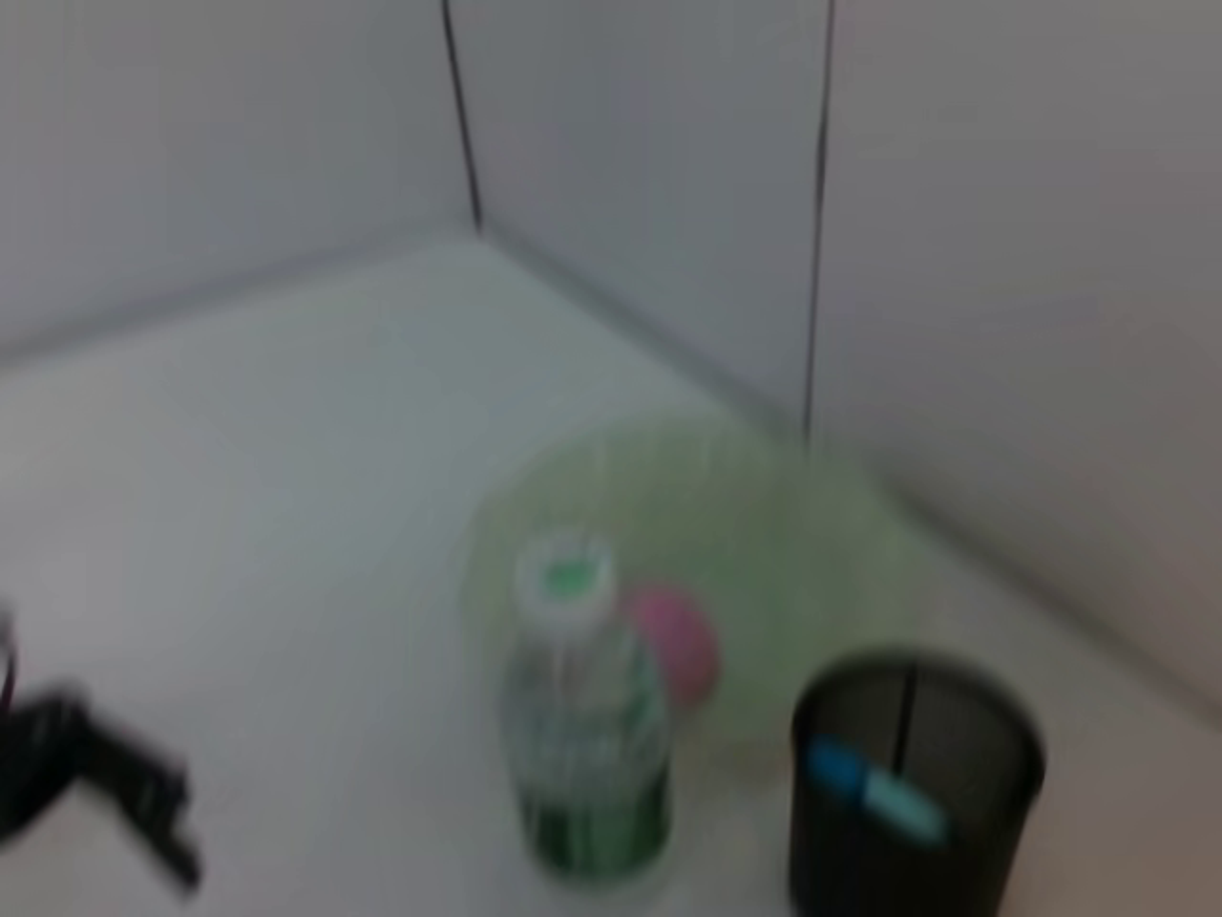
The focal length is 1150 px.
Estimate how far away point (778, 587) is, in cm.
56.6
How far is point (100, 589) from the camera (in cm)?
60.3
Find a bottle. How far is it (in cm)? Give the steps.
Pixel: (583, 736)
Edge pixels: (498, 718), (665, 697)
Span in pixels = √((665 − 498)² + (718 − 697)²) = 168 px
Actual span ≈ 6.3 cm
Distance = focal length × actual span ÷ span in pixels = 1150 × 6.3 ÷ 168 = 43.1 cm
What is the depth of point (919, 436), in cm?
61.7
